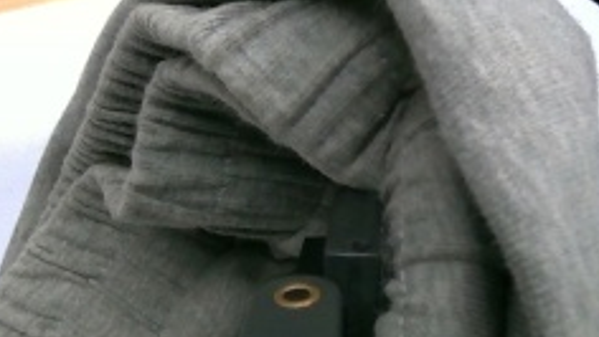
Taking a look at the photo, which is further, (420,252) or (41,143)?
(41,143)

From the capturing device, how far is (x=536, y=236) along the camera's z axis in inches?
2.47

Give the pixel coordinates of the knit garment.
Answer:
(354, 127)

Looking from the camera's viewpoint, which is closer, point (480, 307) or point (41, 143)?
point (480, 307)

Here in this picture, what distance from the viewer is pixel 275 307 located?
2.92 inches

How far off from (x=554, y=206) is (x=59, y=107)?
0.220m

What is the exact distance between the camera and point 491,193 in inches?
2.57

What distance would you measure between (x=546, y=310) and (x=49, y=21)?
26.8cm

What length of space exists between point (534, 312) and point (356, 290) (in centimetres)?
2.7

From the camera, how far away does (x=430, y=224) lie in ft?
0.244

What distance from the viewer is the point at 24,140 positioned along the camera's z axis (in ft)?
0.750

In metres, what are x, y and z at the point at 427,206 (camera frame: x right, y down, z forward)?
(0.018, 0.005, 0.075)

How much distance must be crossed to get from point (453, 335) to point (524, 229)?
1.7 centimetres

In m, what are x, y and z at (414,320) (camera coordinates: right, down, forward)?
(0.015, 0.020, 0.071)

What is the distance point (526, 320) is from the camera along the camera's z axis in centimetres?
6.3

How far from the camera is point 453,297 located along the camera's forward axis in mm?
71

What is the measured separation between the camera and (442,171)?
76 millimetres

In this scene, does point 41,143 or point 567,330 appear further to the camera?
point 41,143
